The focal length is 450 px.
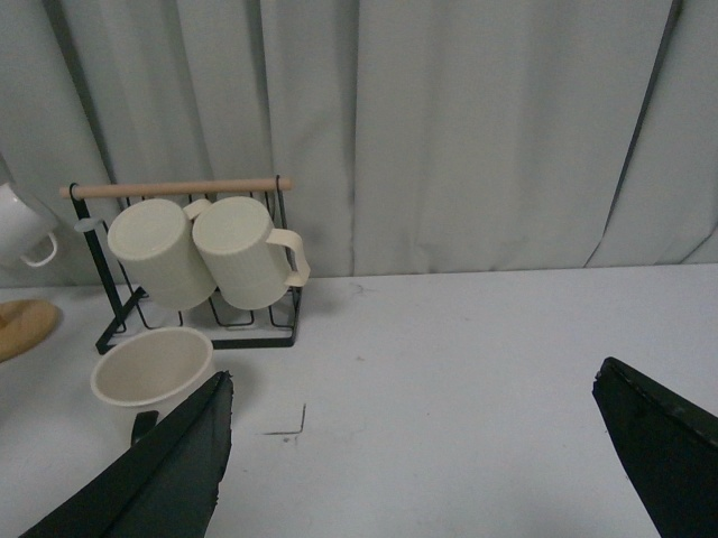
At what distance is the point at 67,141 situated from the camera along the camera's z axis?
498 millimetres

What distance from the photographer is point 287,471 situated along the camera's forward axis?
1.223 feet

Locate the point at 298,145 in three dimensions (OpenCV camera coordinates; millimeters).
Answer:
(-68, -146, 502)

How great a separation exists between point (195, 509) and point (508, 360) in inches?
17.64

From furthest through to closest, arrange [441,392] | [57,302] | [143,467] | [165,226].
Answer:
[57,302]
[441,392]
[165,226]
[143,467]

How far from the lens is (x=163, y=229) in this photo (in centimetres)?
41.5

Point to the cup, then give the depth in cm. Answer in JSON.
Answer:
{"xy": [152, 364], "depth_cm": 40.3}

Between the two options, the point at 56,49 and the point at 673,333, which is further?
the point at 673,333

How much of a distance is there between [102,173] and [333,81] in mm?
298

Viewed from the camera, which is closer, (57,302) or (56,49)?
(56,49)

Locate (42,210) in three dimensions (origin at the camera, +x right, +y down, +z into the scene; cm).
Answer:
(-36.8, -7.5, 51.3)

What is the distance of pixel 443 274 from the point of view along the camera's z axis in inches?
25.16

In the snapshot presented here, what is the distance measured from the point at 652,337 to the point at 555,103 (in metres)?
0.290

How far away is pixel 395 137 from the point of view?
501mm

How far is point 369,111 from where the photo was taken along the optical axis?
1.575ft

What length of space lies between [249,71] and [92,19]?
0.162m

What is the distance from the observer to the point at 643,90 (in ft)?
1.565

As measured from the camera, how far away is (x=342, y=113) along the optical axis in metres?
0.488
